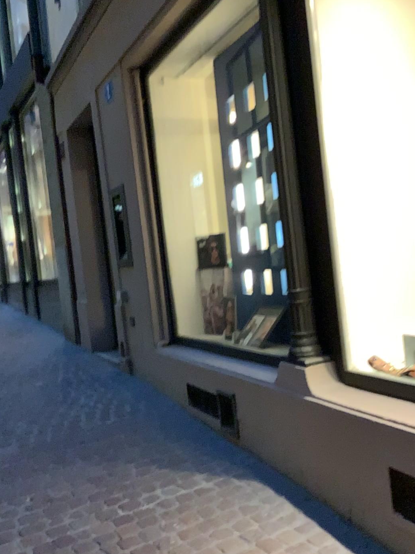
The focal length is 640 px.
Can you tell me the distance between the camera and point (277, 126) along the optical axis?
112 inches

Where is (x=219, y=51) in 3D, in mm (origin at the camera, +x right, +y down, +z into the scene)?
(83, -1467, 4202)

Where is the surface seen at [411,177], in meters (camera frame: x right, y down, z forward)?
(0.94, -0.46, 2.93)

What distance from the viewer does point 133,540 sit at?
2.58 metres

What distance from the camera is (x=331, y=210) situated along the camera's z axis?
2.77 meters

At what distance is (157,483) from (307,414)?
885mm

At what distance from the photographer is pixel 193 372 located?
13.7 ft

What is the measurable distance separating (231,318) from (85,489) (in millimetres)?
1827

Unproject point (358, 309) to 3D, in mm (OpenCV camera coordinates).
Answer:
(668, 144, 2819)

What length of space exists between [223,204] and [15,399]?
2145 millimetres

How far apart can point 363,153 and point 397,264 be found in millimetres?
523

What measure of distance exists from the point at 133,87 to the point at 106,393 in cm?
229

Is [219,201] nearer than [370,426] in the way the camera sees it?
No

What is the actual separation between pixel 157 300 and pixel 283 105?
2320 mm

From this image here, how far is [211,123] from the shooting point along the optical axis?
492 cm

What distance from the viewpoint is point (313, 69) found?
2.77 meters

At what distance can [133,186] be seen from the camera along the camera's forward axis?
4.83m

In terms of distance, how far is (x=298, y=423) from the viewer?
9.33ft

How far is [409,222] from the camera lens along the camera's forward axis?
2927 millimetres

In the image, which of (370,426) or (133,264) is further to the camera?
(133,264)

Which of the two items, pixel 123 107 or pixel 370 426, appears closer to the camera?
pixel 370 426
